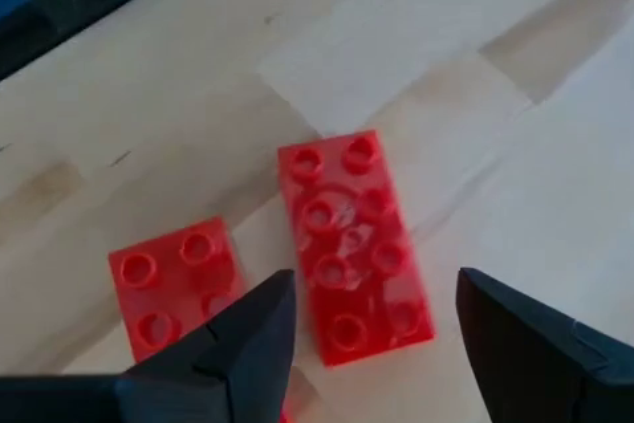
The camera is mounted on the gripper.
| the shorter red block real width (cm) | 3.1 |
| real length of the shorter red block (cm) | 6.2 |
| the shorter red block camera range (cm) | 12.0 |
